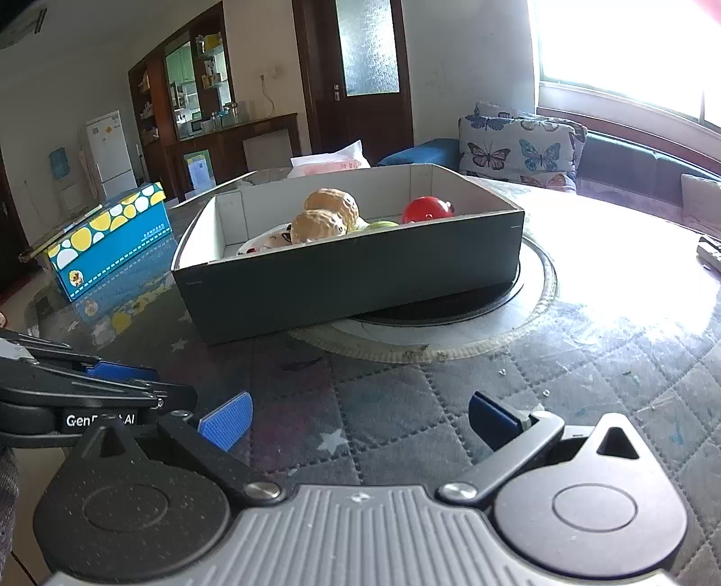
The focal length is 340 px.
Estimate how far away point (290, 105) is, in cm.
226.5
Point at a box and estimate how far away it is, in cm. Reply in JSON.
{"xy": [350, 280], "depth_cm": 24.3}
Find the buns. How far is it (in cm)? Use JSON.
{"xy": [324, 216], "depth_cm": 24.0}
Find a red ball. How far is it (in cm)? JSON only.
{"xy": [425, 209], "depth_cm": 28.6}
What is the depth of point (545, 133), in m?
1.250
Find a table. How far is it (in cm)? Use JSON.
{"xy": [586, 361], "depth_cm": 19.7}
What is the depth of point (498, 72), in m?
1.440
